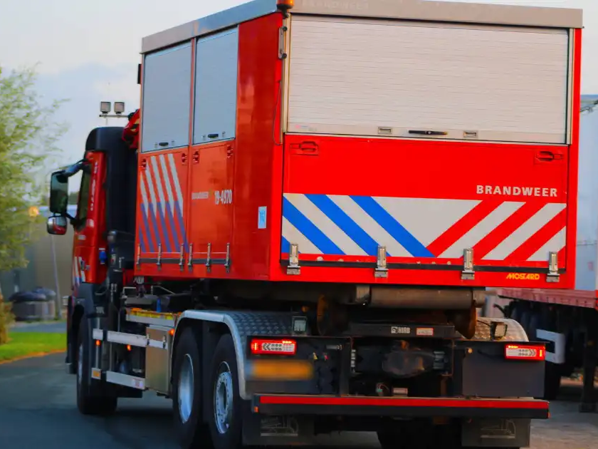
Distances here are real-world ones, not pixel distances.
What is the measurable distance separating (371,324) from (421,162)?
4.24 feet

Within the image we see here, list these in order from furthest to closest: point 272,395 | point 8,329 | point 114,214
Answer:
point 8,329 > point 114,214 > point 272,395

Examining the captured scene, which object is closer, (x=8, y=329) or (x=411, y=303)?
(x=411, y=303)

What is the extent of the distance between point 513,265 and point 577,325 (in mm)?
6228

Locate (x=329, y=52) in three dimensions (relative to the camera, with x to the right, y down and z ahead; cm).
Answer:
(23, -130, 1050)

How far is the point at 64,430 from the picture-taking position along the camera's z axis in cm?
1373

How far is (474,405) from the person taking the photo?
1049 centimetres

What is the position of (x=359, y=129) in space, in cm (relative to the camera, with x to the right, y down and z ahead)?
(46, -71, 1044)

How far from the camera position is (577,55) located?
35.2ft

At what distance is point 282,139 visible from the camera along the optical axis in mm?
10356

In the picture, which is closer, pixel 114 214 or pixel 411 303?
pixel 411 303

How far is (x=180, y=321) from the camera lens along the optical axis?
481 inches

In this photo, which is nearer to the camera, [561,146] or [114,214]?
[561,146]

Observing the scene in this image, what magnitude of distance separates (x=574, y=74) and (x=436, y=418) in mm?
2860

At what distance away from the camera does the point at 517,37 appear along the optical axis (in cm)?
1071

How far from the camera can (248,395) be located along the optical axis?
10235 millimetres

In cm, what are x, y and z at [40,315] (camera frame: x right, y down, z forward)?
(-1053, 370, 5690)

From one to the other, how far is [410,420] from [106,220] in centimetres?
572

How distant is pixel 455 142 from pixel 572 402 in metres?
8.65

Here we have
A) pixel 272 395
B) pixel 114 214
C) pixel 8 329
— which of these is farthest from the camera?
pixel 8 329

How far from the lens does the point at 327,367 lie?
10.4 metres

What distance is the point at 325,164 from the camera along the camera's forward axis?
409 inches

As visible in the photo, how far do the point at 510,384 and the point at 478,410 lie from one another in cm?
37
